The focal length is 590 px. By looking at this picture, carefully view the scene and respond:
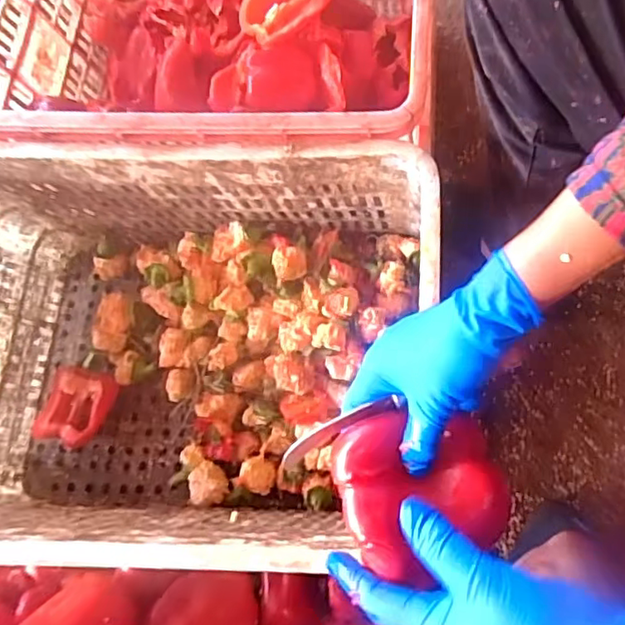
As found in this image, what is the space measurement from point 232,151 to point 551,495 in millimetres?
521

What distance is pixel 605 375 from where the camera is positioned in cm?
68.9

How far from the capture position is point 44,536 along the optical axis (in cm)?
54.1

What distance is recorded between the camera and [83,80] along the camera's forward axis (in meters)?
0.88

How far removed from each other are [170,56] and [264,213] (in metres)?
0.22

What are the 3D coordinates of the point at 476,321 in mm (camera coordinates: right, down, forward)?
(100, 4, 343)

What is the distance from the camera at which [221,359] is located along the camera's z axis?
0.74m

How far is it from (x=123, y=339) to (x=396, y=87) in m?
0.47

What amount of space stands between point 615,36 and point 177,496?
26.66 inches

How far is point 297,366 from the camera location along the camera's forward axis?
0.69 meters

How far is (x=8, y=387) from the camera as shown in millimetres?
801

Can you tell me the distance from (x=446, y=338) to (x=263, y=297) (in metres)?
0.42

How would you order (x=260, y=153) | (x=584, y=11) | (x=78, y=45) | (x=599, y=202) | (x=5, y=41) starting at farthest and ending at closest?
(x=78, y=45), (x=5, y=41), (x=260, y=153), (x=584, y=11), (x=599, y=202)

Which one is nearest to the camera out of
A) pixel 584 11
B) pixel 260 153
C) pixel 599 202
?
pixel 599 202

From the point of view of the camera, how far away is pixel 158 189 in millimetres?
642

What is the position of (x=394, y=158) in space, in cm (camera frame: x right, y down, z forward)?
(7.9, -14.4, 53.0)

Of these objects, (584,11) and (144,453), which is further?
(144,453)

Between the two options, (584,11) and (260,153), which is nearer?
(584,11)

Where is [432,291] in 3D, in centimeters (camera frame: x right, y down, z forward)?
(10.5, -1.9, 48.8)

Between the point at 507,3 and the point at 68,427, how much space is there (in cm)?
67.0

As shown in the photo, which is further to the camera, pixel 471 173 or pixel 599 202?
pixel 471 173

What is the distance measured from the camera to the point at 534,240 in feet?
1.08

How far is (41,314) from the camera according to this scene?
2.763 ft
